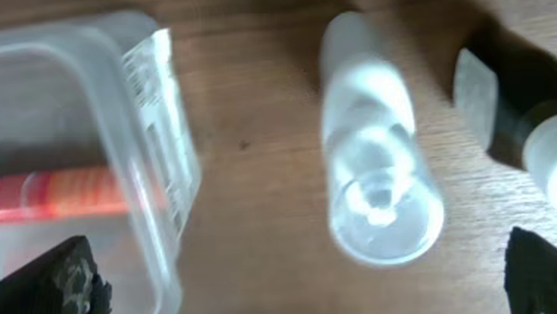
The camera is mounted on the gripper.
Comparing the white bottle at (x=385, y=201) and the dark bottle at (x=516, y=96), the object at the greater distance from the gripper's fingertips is the dark bottle.
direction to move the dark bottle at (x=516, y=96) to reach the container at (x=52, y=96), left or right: left
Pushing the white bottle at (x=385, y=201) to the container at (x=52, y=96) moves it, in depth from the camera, farther
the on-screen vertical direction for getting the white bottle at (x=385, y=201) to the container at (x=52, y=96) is up
